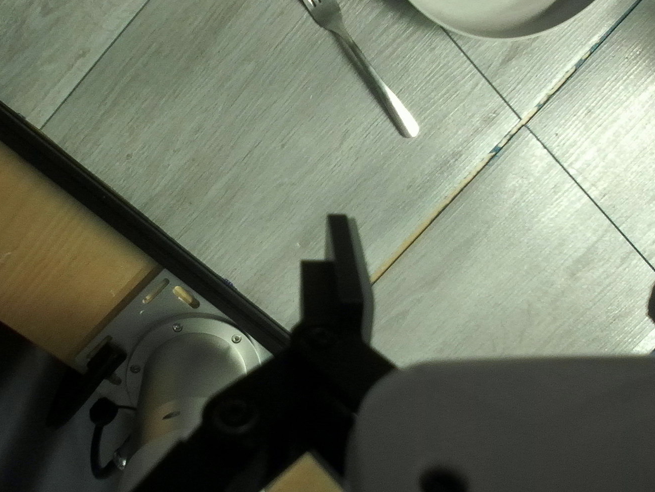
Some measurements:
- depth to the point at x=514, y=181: 52.6 centimetres
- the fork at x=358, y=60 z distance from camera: 45.9 centimetres
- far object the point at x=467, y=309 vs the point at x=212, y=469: The point at x=467, y=309
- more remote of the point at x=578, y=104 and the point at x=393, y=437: The point at x=578, y=104
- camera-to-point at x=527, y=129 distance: 51.3 centimetres
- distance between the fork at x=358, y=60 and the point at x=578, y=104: 21.6 centimetres
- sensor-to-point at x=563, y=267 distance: 56.6 centimetres
